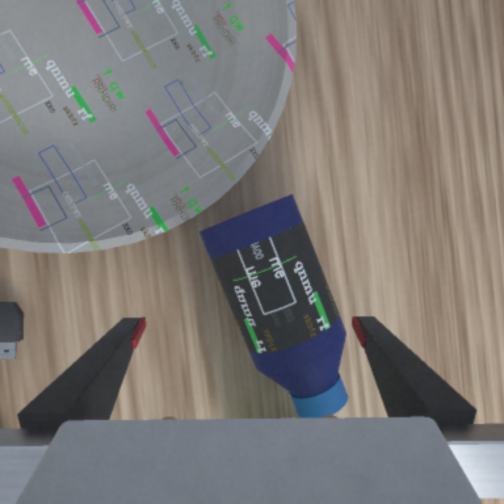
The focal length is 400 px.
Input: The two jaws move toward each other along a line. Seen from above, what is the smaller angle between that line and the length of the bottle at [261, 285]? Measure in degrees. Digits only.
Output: 68
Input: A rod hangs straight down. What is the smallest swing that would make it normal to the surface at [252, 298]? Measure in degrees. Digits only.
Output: 40
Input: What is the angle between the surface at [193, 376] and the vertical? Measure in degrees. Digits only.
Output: 90
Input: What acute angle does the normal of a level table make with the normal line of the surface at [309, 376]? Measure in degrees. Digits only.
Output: 35
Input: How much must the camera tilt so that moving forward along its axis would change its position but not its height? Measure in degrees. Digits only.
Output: 78
